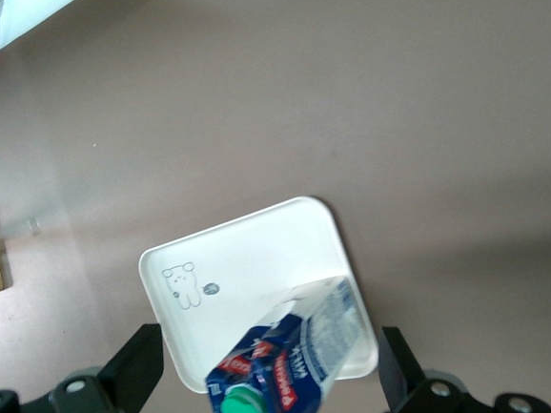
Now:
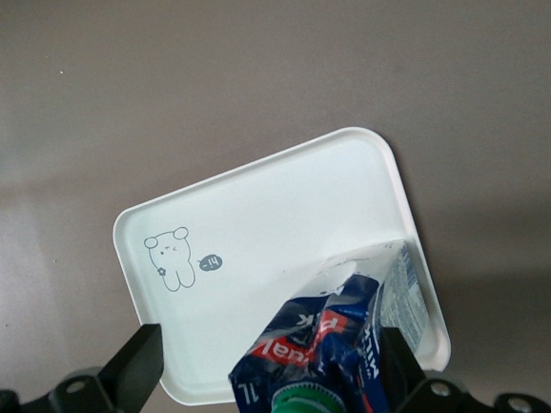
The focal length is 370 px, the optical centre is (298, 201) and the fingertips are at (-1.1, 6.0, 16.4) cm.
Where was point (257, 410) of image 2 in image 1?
[220, 400]
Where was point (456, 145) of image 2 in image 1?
[376, 209]
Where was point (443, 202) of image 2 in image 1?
[370, 250]
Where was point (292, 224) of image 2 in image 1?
[266, 263]
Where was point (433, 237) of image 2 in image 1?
[364, 274]
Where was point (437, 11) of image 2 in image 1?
[360, 113]
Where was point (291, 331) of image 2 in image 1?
[246, 351]
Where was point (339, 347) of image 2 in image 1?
[260, 365]
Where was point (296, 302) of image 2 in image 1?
[255, 329]
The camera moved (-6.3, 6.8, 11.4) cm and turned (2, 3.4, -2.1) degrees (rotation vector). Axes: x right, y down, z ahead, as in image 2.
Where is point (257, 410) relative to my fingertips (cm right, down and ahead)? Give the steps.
Match in image 1: (220, 400)
Lens distortion: small
With the camera's turn undone = (220, 400) rotated by (-2, -3.4, 2.1) degrees = (187, 417)
Parallax in x = 187 - 257 = -70 px
Pixels from centre = 187 - 298 = -111 px
Depth = (focal length × move right - pixels from centre × move ahead) / parallax = (370 × (-6.3) - (-111) × 11.4) / (-70) = (-2331 - (-1265.4)) / (-70) = -1065.6 / (-70) = 15.2 cm
Right of the camera = (x - centre x) × depth / focal length = (257 - 298) × 15.2 / 370 = -1.7 cm
Down from the camera = (y - centre y) × depth / focal length = (410 - 201) × 15.2 / 370 = 8.6 cm
From the fingertips = (right, down, depth) - fingertips = (-1.7, 8.6, 15.2) - (-1.1, 6.0, 16.4) = (-0.6, 2.6, -1.2) cm
Would closing now pinch that exact spot? no
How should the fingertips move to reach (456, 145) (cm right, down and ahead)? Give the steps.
Match in image 1: (376, 209)
Lens distortion: small
With the camera's turn undone = (376, 209) rotated by (-2, -3.4, 2.1) degrees = (353, 224)
Parallax in x = 353 - 456 = -103 px
Pixels from centre = 353 - 298 = 55 px
Depth = (focal length × move right - pixels from centre × move ahead) / parallax = (370 × (-6.3) - 55 × 11.4) / (-103) = (-2331 - 627) / (-103) = -2958 / (-103) = 28.7 cm
Right of the camera = (x - centre x) × depth / focal length = (456 - 298) × 28.7 / 370 = 12.3 cm
Down from the camera = (y - centre y) × depth / focal length = (145 - 201) × 28.7 / 370 = -4.3 cm
From the fingertips = (right, down, depth) - fingertips = (12.3, -4.3, 28.7) - (-1.1, 6.0, 16.4) = (13.4, -10.3, 12.3) cm
Would closing now pinch that exact spot? no
